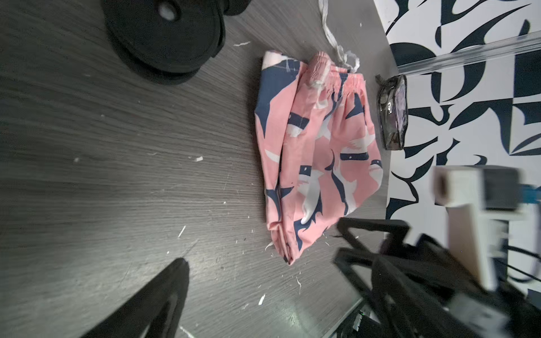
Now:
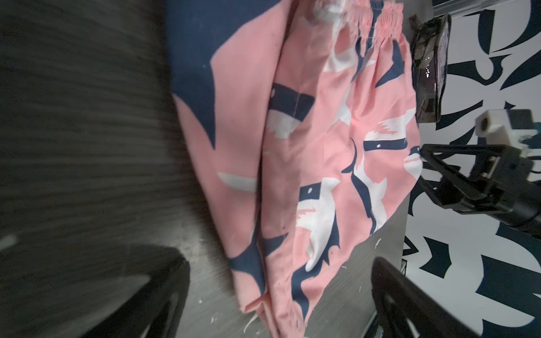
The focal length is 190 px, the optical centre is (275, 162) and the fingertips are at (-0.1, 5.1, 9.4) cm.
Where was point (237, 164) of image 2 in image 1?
[272, 147]
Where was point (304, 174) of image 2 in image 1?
[303, 158]
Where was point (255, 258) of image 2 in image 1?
[276, 198]
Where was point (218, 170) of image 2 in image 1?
[265, 148]
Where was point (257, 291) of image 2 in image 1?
[276, 216]
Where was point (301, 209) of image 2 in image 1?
[300, 179]
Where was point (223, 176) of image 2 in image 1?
[267, 151]
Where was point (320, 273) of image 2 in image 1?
[309, 227]
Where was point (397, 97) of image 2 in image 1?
[359, 125]
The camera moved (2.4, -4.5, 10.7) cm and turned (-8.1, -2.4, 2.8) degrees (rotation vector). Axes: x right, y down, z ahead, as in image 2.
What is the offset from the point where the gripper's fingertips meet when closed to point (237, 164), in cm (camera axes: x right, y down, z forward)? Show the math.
In image 1: (272, 147)
Lens distortion: small
Corrected for the turn = (272, 147) rotated by (8.1, 2.4, -2.8) degrees = (279, 119)
Disparity in y = 119 - 164 = -45 px
Pixels from centre = 119 - 162 = -43 px
Depth = (focal length · move down - pixels from centre · move ahead) / disparity = (190 · (-4.5) - (-43) · 10.7) / (-45) = (-855 - (-460.1)) / (-45) = -394.9 / (-45) = 8.8 cm
Right of the camera = (x - centre x) · depth / focal length = (237 - 275) · 8.8 / 190 = -1.8 cm
Down from the camera = (y - centre y) · depth / focal length = (164 - 162) · 8.8 / 190 = 0.1 cm
From the fingertips = (right, down, depth) - fingertips = (-1.8, 0.1, 8.8) - (-0.1, 5.1, 9.4) = (-1.7, -5.0, -0.6) cm
If I closed now, would that point be between the fingertips? no
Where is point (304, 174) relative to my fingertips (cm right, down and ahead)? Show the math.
In image 1: (303, 158)
Lens distortion: small
Corrected for the turn = (303, 158) rotated by (8.1, 2.4, -2.8) degrees = (311, 129)
Disparity in y = 129 - 174 = -45 px
Pixels from centre = 129 - 162 = -33 px
Depth = (focal length · move down - pixels from centre · move ahead) / disparity = (190 · (-4.5) - (-33) · 10.7) / (-45) = (-855 - (-353.1)) / (-45) = -501.9 / (-45) = 11.2 cm
Right of the camera = (x - centre x) · depth / focal length = (304 - 275) · 11.2 / 190 = 1.7 cm
Down from the camera = (y - centre y) · depth / focal length = (174 - 162) · 11.2 / 190 = 0.7 cm
From the fingertips = (right, down, depth) - fingertips = (1.7, 0.7, 11.2) - (-0.1, 5.1, 9.4) = (1.8, -4.4, 1.8) cm
If I closed now, would that point be between the fingertips? no
